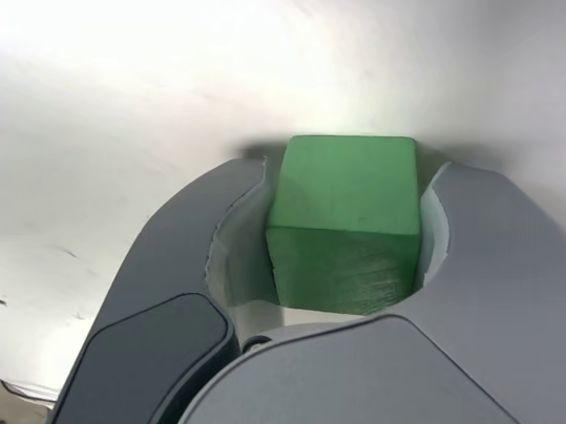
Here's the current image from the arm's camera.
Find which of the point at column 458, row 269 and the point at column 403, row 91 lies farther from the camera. point at column 403, row 91
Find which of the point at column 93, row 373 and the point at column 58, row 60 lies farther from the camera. point at column 58, row 60
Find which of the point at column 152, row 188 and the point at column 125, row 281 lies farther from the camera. point at column 152, row 188
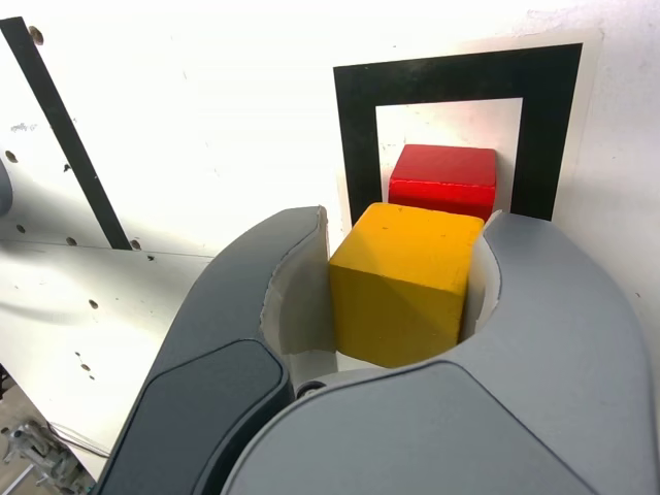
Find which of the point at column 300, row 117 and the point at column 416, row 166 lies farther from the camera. point at column 300, row 117
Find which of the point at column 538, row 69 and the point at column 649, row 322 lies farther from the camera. point at column 649, row 322
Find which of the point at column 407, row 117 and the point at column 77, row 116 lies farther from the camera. point at column 77, row 116
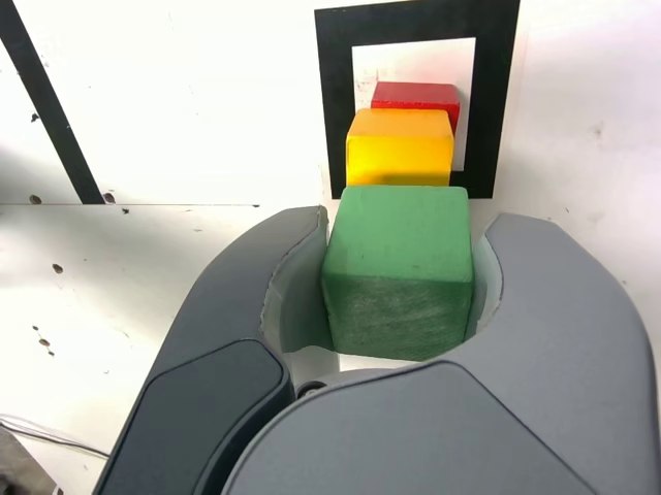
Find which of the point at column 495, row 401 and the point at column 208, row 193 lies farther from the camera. point at column 208, row 193
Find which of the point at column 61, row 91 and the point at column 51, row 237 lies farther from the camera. point at column 51, row 237
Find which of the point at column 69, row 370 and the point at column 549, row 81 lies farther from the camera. point at column 69, row 370
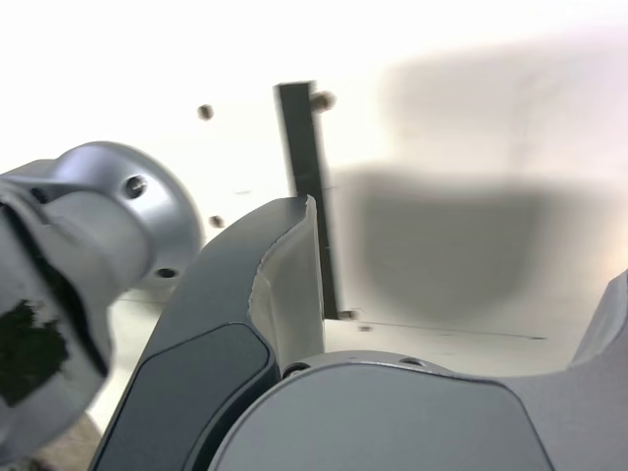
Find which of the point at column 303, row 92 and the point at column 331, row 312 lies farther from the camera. point at column 331, row 312
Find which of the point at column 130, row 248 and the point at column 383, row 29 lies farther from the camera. point at column 130, row 248
